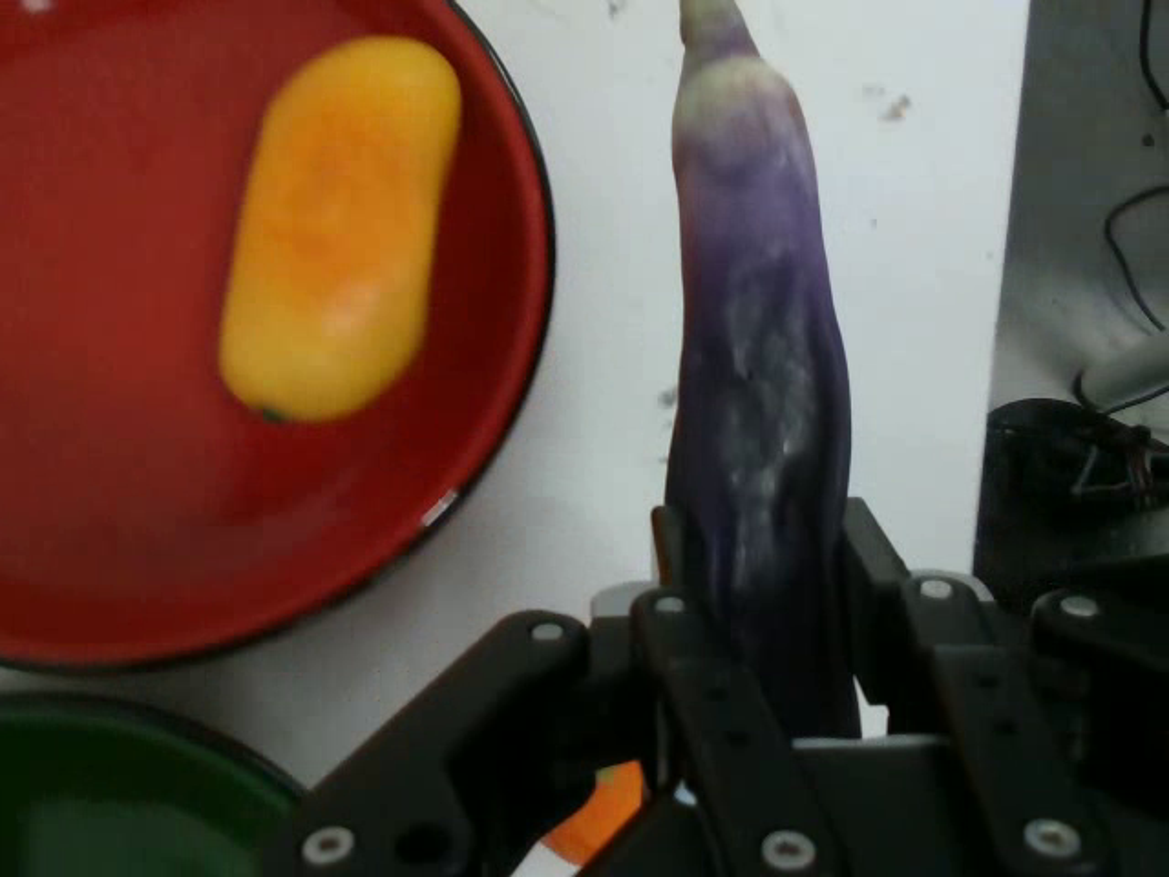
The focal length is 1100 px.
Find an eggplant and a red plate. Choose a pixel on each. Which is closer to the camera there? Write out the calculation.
Eggplant: at (758, 421), depth ≈ 18.0 cm
Red plate: at (112, 550), depth ≈ 32.5 cm
Compare the depths: 18.0 < 32.5
Answer: eggplant
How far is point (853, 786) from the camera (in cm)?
11.2
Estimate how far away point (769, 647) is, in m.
0.173
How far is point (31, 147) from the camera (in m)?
0.338
